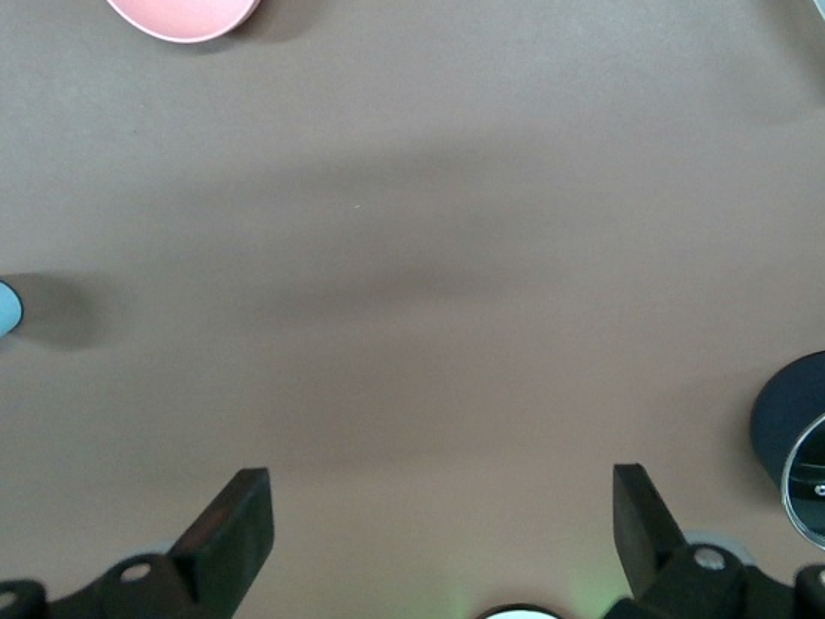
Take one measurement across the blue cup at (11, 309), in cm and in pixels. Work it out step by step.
Physical size ≈ 4.1 cm
Opposite edges: (11, 288), (11, 330)
Apparent size = 330 - 288 = 42 px
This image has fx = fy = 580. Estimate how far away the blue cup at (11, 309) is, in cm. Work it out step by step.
Distance = focal length · physical size / apparent size = 580 · 4.1 / 42 = 56.6 cm
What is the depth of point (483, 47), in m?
0.48
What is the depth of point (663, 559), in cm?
11.2
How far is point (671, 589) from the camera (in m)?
0.10
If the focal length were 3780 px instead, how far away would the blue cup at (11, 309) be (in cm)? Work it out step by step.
Distance = focal length · physical size / apparent size = 3780 · 4.1 / 42 = 369.0 cm
